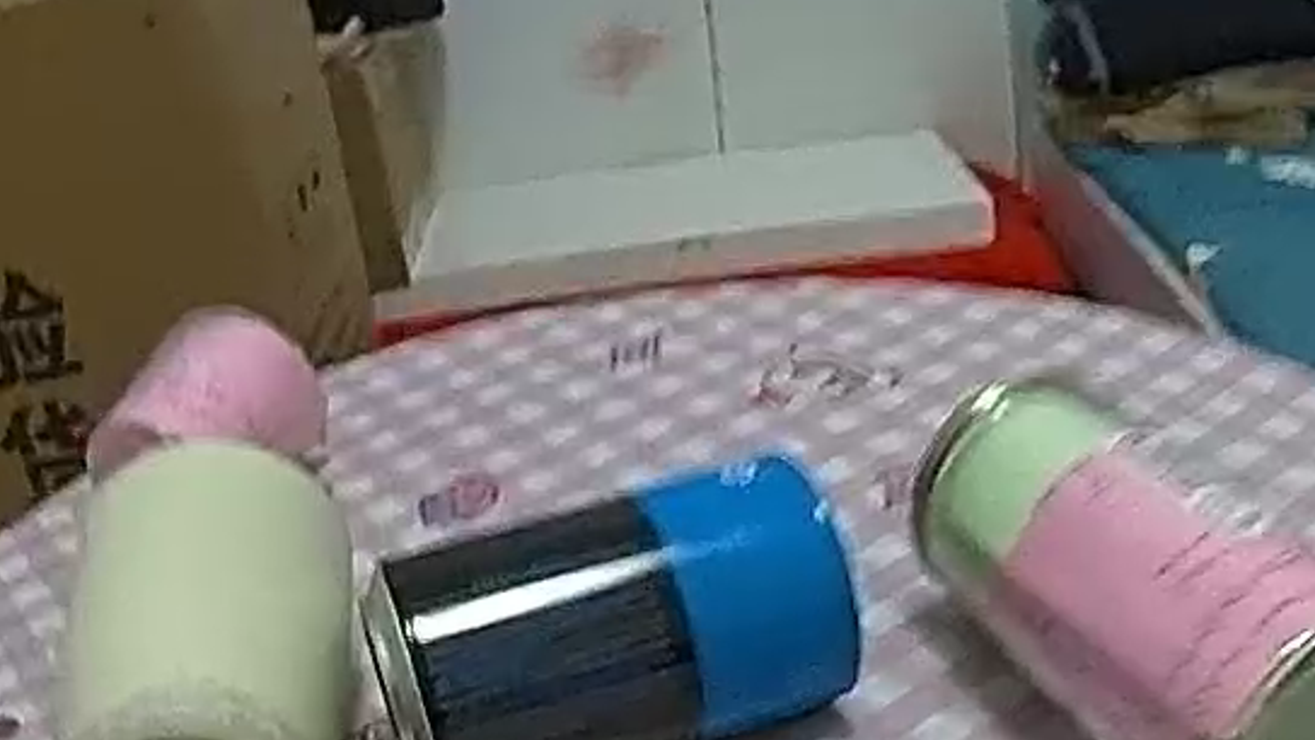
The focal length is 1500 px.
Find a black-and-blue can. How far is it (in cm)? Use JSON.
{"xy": [615, 627], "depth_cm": 34.1}
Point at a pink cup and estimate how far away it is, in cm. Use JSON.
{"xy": [216, 390], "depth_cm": 50.4}
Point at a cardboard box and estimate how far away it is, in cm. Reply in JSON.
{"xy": [47, 264], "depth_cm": 116.2}
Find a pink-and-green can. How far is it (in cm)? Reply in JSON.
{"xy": [1171, 627], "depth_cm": 29.4}
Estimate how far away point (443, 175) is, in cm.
185.1
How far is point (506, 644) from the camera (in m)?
0.34
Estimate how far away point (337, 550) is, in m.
0.40
